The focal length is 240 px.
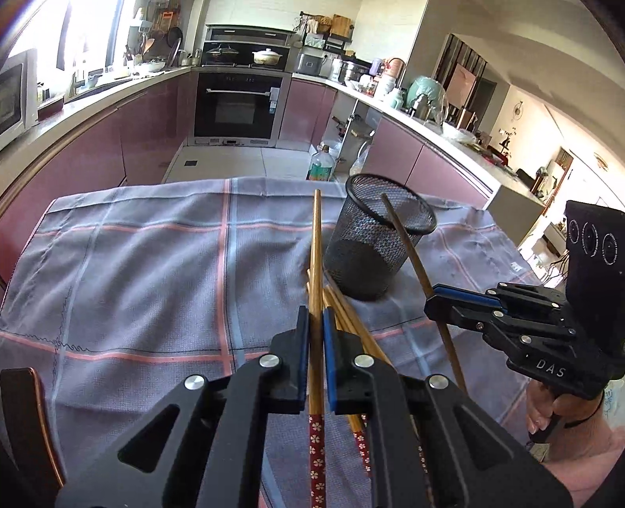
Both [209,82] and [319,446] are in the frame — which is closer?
[319,446]

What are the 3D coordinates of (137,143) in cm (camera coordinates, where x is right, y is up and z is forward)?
(-80.8, 50.7, 81.2)

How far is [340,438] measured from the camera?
5.35 inches

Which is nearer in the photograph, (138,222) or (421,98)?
(138,222)

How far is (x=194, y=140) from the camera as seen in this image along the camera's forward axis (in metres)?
1.899

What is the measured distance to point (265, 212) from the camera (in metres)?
0.290

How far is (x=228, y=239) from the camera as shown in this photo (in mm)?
242

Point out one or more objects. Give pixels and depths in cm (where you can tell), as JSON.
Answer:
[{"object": "grey checked cloth", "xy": [155, 274], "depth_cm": 18.7}, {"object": "plastic bottle", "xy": [322, 162], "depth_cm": 168.6}, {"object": "oven", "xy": [238, 105], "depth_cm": 178.8}, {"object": "black mesh cup", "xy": [375, 242]}, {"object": "light bamboo chopstick", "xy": [317, 250], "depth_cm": 16.3}]

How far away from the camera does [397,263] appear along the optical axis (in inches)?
8.32

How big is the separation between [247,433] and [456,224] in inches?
18.17

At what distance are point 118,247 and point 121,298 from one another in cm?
6.5

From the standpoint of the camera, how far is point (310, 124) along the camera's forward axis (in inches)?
82.85

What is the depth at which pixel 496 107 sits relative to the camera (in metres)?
2.739

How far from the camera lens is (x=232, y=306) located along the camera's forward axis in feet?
0.627

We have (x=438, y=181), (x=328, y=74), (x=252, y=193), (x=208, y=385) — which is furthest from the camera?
(x=328, y=74)

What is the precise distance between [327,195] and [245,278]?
0.188 meters

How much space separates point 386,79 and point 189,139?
69.30 inches

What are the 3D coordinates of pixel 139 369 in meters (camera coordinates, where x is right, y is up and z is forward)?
(-0.127, -0.085, 0.129)
